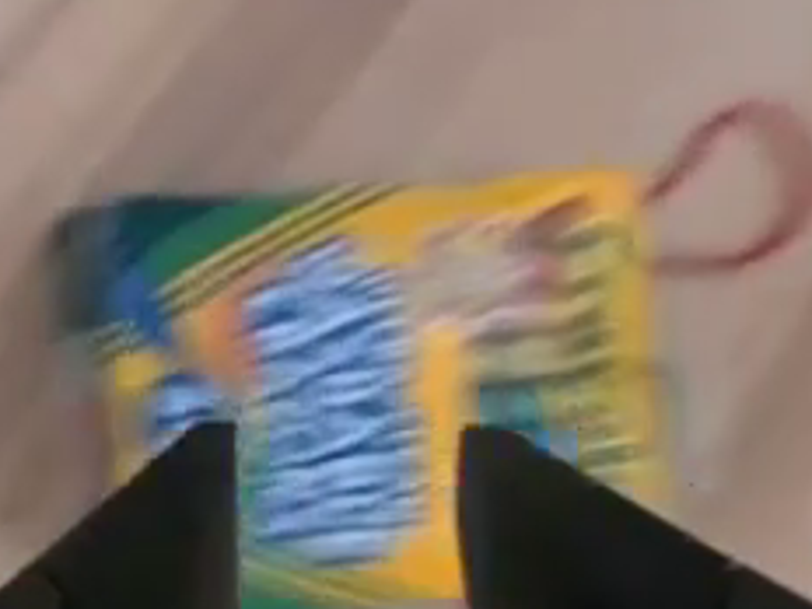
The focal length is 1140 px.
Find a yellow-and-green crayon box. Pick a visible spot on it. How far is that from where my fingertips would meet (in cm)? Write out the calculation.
Where the fingertips would meet: at (356, 484), depth ≈ 11.0 cm
Yellow-and-green crayon box: at (362, 316), depth ≈ 18.7 cm
Forward = object depth - fingertip depth = 18.7 - 11.0 = 7.7 cm
Right of the fingertips ≈ 0.8 cm
Down from the fingertips ≈ -1.4 cm
Distance = √(forward² + right² + down²) = √(7.7² + 0.8² + (-1.4)²) = 7.9 cm
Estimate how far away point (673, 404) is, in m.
0.232
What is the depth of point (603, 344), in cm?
19.6
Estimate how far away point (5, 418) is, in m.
0.194
